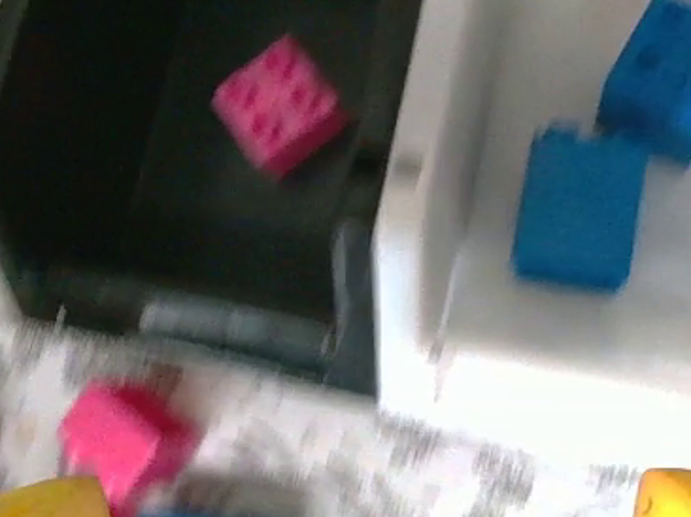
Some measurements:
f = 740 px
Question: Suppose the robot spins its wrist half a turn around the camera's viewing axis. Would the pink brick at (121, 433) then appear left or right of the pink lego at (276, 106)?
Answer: right

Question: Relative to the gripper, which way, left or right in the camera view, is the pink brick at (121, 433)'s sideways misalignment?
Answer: left

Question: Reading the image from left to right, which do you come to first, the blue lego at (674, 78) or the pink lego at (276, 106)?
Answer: the pink lego

